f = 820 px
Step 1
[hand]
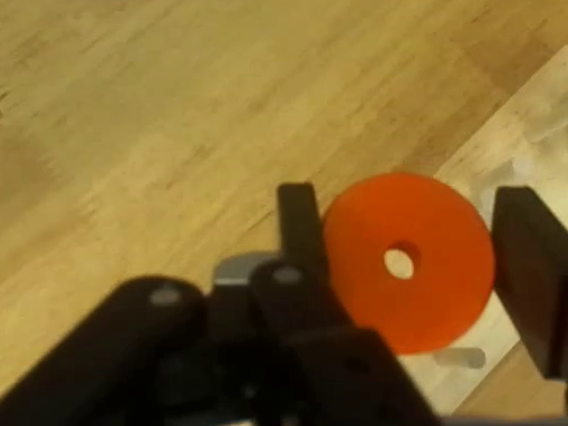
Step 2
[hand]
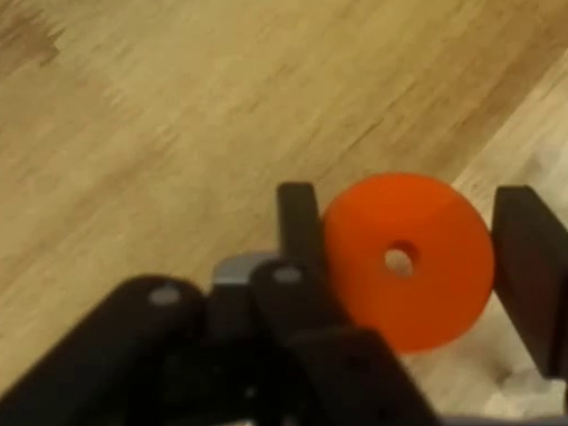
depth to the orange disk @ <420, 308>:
16.9 cm
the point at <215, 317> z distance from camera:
12.5 cm
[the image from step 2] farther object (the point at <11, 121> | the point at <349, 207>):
The point at <11, 121>
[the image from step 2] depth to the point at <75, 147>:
22.5 cm
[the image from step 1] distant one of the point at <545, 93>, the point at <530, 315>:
The point at <545, 93>
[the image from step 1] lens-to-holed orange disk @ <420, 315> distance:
17.0 cm
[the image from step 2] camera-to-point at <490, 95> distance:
23.2 cm
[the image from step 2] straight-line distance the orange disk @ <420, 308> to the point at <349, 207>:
2.5 cm
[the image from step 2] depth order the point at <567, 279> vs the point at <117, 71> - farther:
The point at <117, 71>
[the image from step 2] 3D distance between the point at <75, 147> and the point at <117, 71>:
2.6 cm
